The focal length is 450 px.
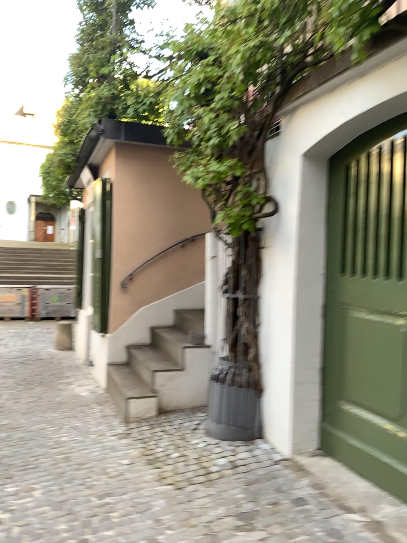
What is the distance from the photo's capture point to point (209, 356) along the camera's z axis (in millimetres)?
3955

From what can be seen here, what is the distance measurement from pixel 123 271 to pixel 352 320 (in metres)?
2.85

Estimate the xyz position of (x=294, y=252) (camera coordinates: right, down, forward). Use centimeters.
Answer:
(57, -8, 282)

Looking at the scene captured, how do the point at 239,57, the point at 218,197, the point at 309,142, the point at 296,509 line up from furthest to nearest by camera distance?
the point at 218,197 → the point at 239,57 → the point at 309,142 → the point at 296,509

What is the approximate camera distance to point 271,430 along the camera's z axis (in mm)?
2951

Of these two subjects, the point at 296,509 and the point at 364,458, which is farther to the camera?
the point at 364,458

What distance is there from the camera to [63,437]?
3334 mm

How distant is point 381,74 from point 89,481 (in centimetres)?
267

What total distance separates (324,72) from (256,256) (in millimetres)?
1311

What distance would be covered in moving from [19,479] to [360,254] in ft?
7.84

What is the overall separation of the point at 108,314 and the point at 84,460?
6.94ft

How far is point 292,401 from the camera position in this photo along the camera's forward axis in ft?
9.27

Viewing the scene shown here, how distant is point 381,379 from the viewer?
2.38 metres

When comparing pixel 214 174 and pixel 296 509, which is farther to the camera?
pixel 214 174

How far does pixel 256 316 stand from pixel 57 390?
2507 mm

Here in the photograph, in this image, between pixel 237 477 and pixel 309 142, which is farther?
pixel 309 142

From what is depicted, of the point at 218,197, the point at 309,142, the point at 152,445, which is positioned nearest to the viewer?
the point at 309,142

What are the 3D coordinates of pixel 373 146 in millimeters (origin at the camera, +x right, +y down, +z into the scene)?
(928, -649, 2467)

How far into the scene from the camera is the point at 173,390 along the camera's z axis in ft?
12.4

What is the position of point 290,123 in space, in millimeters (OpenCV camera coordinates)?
(573, -930, 2959)

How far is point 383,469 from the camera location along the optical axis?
2.31m

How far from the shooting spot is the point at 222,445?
9.65 ft

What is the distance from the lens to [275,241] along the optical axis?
10.0 feet
